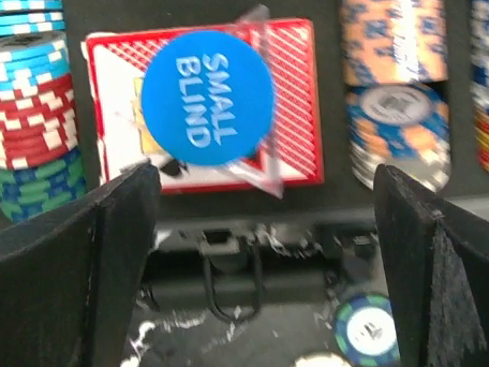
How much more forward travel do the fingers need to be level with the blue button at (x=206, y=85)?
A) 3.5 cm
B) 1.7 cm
A
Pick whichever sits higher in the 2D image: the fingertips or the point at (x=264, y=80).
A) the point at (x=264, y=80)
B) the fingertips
A
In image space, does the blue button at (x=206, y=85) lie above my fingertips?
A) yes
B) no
A
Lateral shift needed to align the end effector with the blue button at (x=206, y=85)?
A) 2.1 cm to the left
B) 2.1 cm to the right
A
